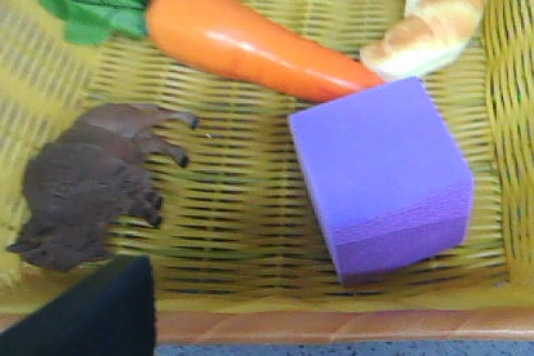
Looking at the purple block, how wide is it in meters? Approximately 0.061 metres.
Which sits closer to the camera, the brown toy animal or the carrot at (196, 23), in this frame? The brown toy animal.
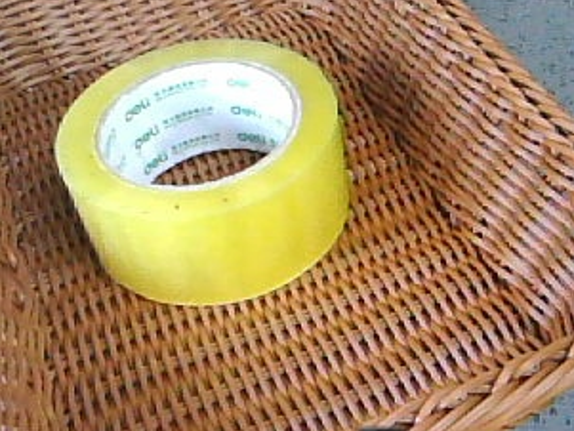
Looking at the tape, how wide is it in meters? Approximately 0.101 metres.
